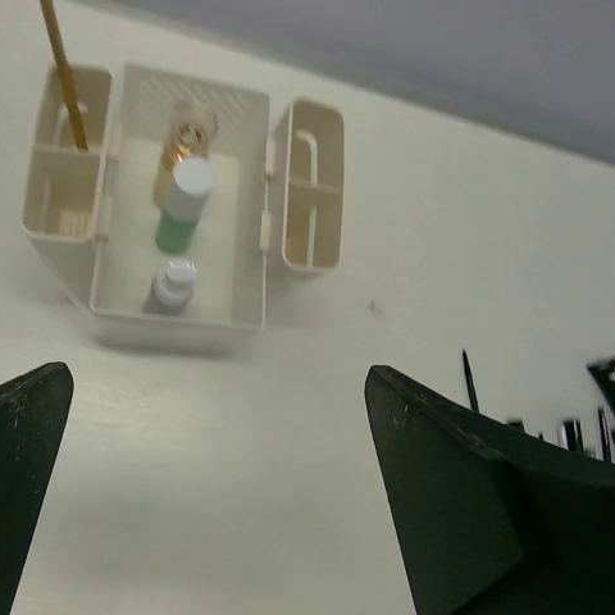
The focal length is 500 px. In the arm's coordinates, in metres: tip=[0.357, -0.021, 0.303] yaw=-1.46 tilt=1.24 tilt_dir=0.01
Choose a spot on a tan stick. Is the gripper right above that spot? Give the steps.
Tan stick: at (64, 73)
Spot straight below the gripper: (137, 446)
Offset right in the picture ~ -0.074 m
Offset up in the picture ~ 0.219 m
Picture right, in the arm's axes = (cos(yaw), sin(yaw)) = (cos(-1.46), sin(-1.46)) = (0.111, -0.994)
Picture up, in the arm's axes = (-sin(yaw), cos(yaw)) = (0.994, 0.111)
Move = offset right * picture right + offset up * picture up = -0.074 * (0.111, -0.994) + 0.219 * (0.994, 0.111) = (0.209, 0.098) m
Target = tip + move = (0.357, -0.021) + (0.209, 0.098) = (0.566, 0.077) m
Length of the move = sqrt(0.209**2 + 0.098**2) = 0.231 m
Lined up (within 0.02 m)? 0.231 >= 0.02, so no
